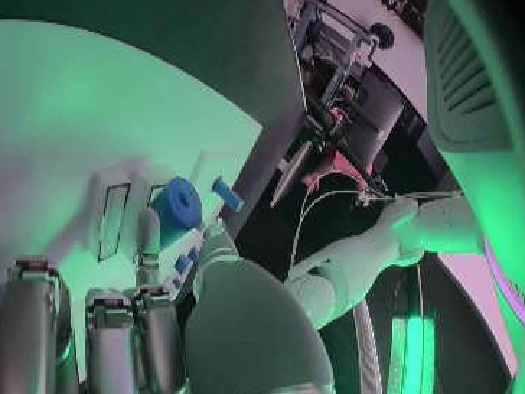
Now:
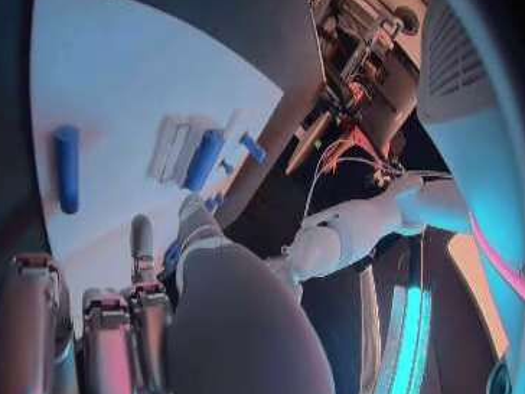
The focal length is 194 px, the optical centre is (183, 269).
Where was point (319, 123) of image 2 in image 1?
[301, 153]
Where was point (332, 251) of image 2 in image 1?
[326, 301]
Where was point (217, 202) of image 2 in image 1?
[190, 260]
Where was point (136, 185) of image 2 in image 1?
[68, 267]
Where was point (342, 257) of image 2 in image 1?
[337, 305]
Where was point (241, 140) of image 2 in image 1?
[213, 188]
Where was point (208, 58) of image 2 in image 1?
[149, 85]
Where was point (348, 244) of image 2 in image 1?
[342, 290]
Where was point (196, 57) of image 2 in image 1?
[128, 84]
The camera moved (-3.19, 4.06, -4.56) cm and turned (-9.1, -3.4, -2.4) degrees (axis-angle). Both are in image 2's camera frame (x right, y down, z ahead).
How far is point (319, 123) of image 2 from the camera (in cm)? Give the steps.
Match in image 1: (301, 153)
Lens distortion: too large to triangulate
Depth ~ 109.7 cm
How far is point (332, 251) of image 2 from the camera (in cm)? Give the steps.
Match in image 1: (326, 301)
Lens distortion: too large to triangulate
Depth ~ 31.0 cm
